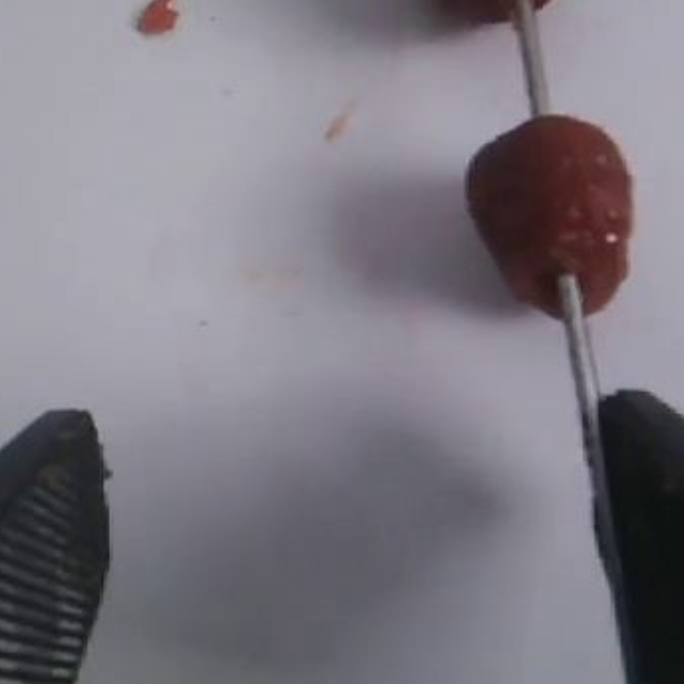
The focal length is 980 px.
1. In a horizontally flipped print of this photo, which half, right or left, should you tell a friend to check for the part of the white tray at x=82, y=213?
Right.
2. Which way should the metal skewer at x=523, y=8 be pushed to move it toward the middle of the photo, left or right?
Left.
